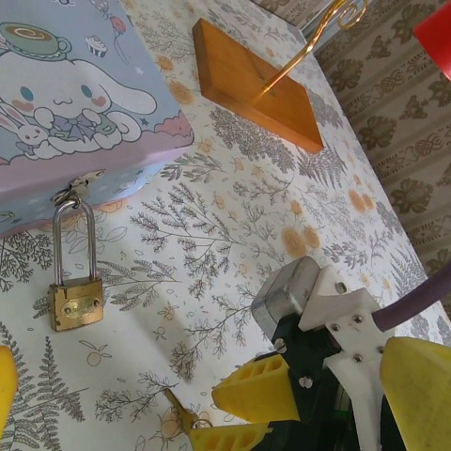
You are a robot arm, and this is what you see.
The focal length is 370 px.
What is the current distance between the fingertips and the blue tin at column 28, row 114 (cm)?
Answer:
The gap is 14.0 centimeters.
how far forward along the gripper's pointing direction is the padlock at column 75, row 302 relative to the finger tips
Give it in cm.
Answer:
9.7 centimeters from the fingertips.
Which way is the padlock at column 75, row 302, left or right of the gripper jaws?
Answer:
I'm going with left.
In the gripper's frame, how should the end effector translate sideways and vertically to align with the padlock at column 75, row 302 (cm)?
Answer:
Shift 6.7 centimeters left and 5.6 centimeters down.
